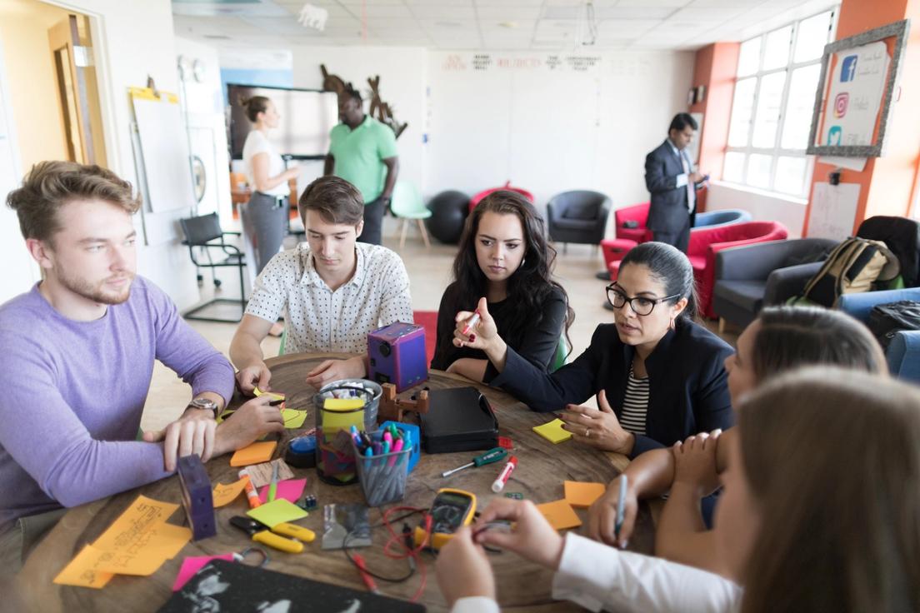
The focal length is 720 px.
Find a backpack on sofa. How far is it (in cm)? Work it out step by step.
Location: (851, 271)
Edges: (798, 296), (891, 251)
Span in pixels = √((891 - 798)² + (296 - 251)²) = 103 px
True span ≈ 44.1 cm
Depth = focal length · true span / span in pixels = 720 · 44.1 / 103 = 308.3 cm
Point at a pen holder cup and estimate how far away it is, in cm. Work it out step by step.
Location: (382, 476)
Edges: (367, 505), (413, 443)
Span in pixels = √((413 - 367)² + (505 - 443)²) = 77 px
True span ≈ 12.1 cm
Depth = focal length · true span / span in pixels = 720 · 12.1 / 77 = 113.1 cm
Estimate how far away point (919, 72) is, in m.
3.332
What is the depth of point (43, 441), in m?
1.157
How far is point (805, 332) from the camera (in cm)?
102.7
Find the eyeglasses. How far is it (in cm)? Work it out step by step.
Location: (636, 301)
Edges: (607, 296), (679, 296)
Span in pixels = 679 - 607 = 72 px
True span ≈ 15.4 cm
Depth = focal length · true span / span in pixels = 720 · 15.4 / 72 = 154.0 cm
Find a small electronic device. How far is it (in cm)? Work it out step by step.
Location: (197, 496)
Edges: (188, 456), (205, 538)
Span in pixels = √((205 - 188)² + (538 - 456)²) = 84 px
True span ≈ 12.4 cm
Depth = focal length · true span / span in pixels = 720 · 12.4 / 84 = 106.3 cm
